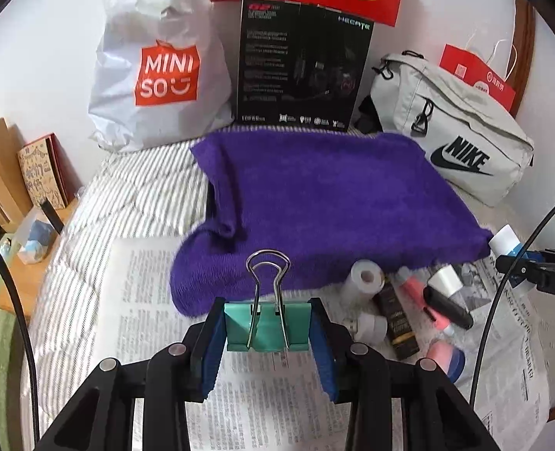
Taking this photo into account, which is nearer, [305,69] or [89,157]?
[305,69]

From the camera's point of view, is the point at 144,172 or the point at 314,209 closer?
the point at 314,209

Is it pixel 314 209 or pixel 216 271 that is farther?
pixel 314 209

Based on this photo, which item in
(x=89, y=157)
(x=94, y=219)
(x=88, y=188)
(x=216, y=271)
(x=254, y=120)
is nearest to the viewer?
(x=216, y=271)

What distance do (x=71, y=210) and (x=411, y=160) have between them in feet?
2.557

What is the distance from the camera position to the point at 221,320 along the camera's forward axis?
9.5 centimetres

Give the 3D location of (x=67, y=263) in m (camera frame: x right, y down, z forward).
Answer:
(-0.225, 0.036, 0.180)

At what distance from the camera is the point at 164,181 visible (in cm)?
27.7

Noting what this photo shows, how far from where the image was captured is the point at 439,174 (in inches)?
12.04

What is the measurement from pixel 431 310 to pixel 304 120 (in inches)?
14.17

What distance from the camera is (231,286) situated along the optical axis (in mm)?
170

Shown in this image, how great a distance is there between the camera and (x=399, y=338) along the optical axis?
16.0 cm

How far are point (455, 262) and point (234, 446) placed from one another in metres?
0.294

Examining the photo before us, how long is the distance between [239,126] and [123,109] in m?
0.202

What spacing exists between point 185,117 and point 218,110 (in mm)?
68

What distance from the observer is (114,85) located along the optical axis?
234 millimetres

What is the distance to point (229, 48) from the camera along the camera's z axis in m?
0.304

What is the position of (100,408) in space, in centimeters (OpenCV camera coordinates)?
(-4.8, 4.9, 3.6)

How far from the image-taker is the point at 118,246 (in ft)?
0.647

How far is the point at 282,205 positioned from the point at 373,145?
0.196m

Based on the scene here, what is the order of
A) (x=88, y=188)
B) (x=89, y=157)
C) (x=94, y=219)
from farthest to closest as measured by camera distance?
(x=89, y=157), (x=88, y=188), (x=94, y=219)

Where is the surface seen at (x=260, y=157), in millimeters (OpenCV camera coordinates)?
(-23, -91, 307)

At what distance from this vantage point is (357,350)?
0.232 ft
